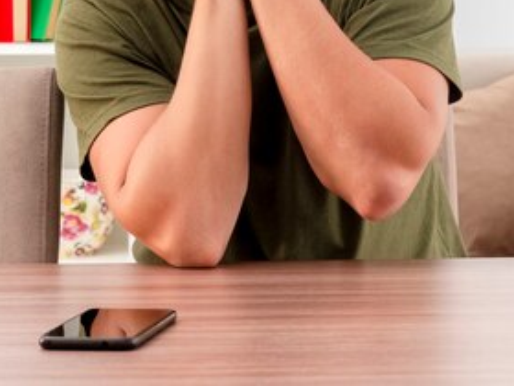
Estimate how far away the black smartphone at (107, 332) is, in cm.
101.1
